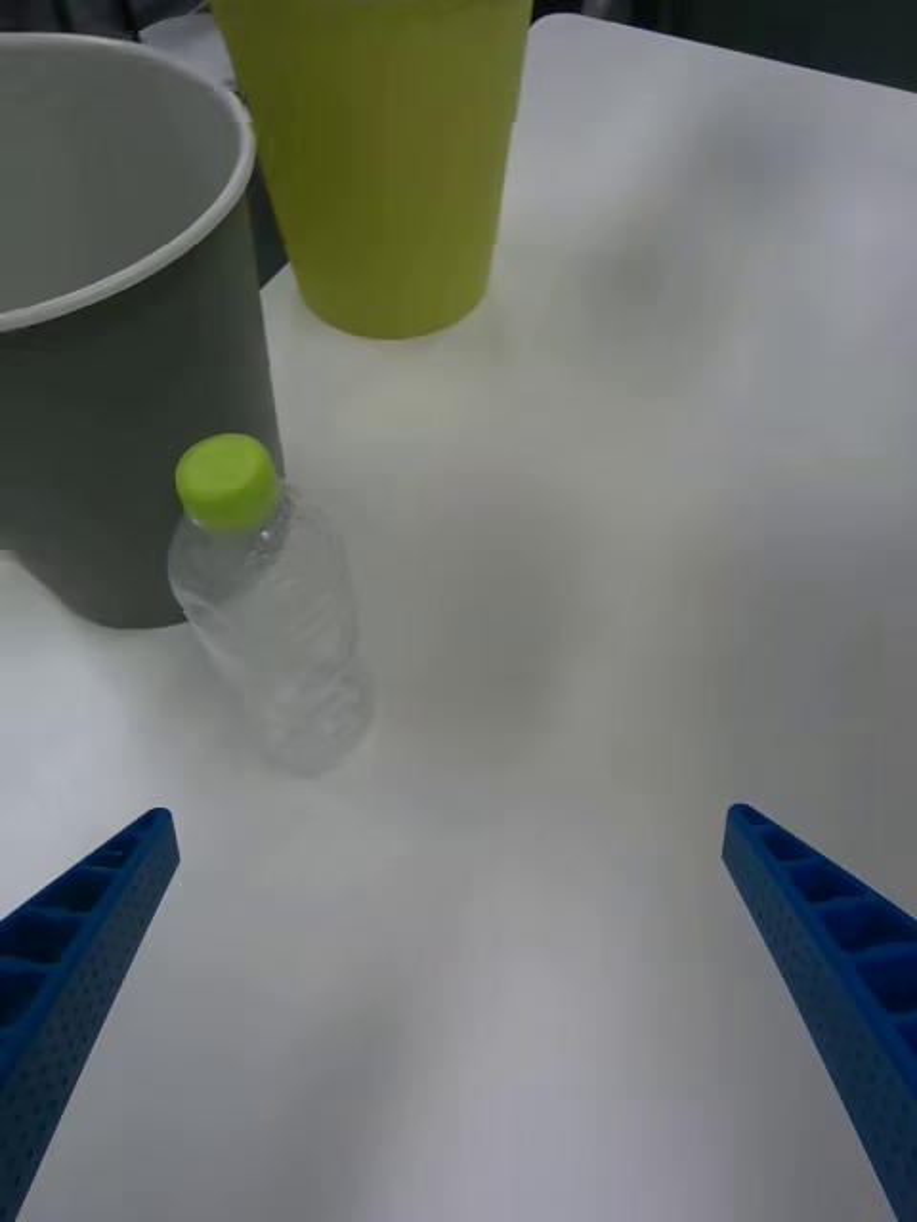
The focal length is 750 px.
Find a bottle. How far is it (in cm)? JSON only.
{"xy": [277, 621], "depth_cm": 27.4}
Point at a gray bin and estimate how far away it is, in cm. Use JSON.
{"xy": [115, 384], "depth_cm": 28.3}
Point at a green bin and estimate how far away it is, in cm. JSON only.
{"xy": [383, 174], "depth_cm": 46.2}
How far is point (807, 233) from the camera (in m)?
0.667
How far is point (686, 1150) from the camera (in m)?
0.314
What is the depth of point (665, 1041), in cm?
33.5
